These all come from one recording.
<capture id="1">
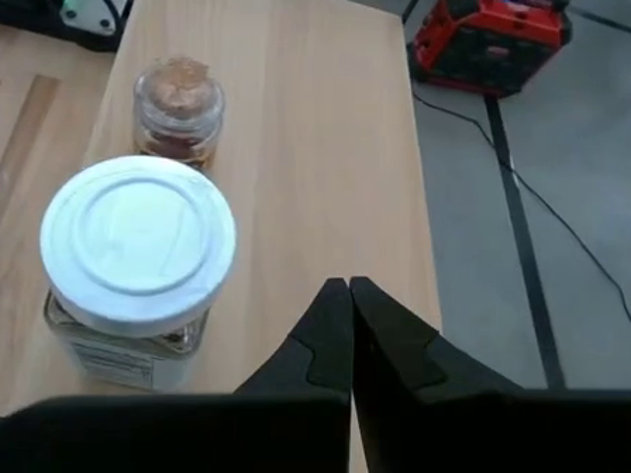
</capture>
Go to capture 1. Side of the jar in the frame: left.
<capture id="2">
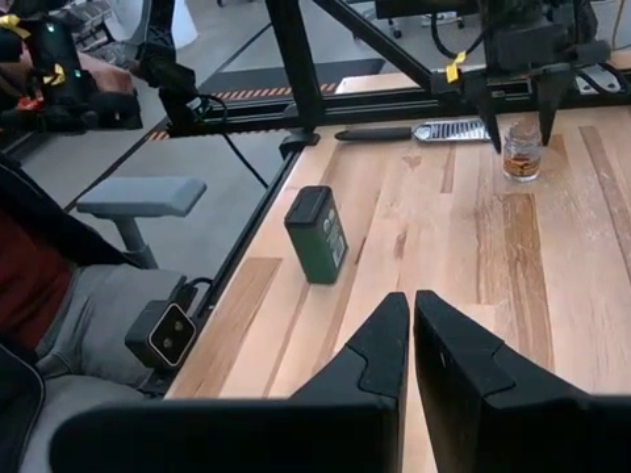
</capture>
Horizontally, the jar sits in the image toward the right.
